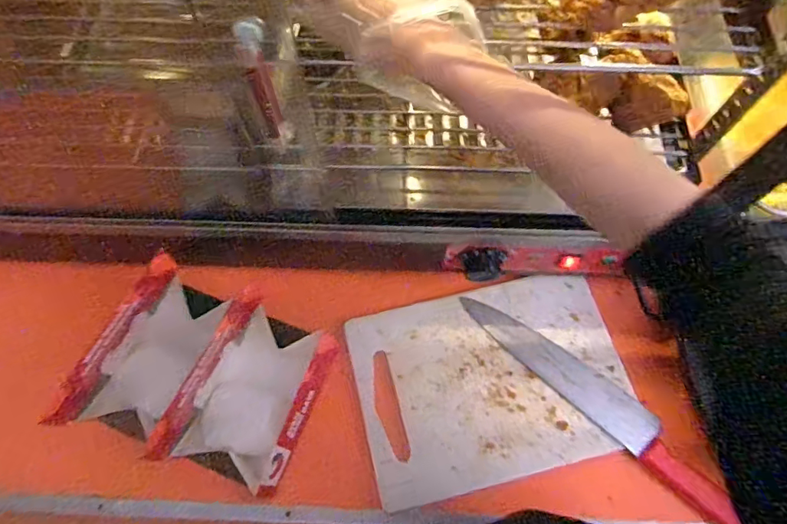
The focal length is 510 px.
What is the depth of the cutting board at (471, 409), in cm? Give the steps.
Edges: (364, 423), (621, 361)
True size ≈ 30.0 cm
Apparent size = √((621 − 364)² + (423 − 361)²) = 264 px
Distance = focal length × true size / apparent size = 510 × 30.0 / 264 = 58.0 cm
